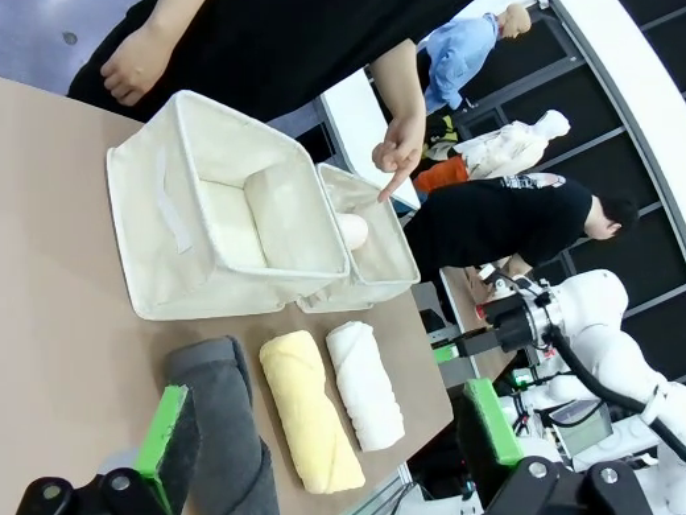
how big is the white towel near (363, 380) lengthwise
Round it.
21 centimetres.
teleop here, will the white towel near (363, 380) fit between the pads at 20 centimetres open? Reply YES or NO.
YES.
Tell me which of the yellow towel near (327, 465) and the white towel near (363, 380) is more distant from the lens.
The white towel.
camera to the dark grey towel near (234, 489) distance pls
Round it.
42 centimetres.
